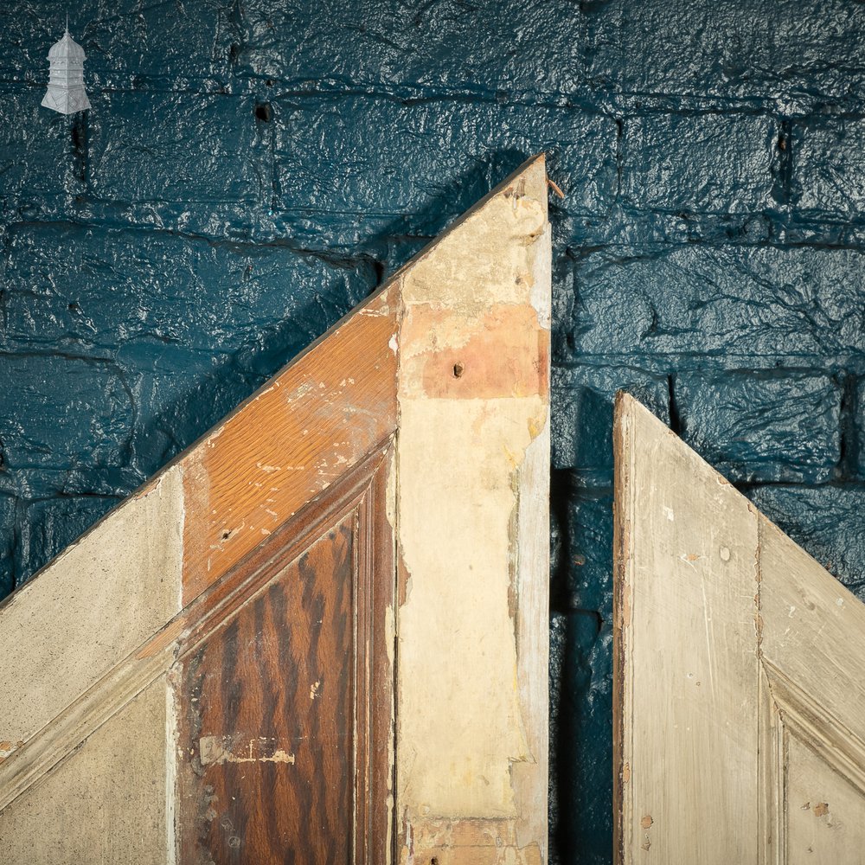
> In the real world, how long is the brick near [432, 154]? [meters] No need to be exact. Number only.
0.22
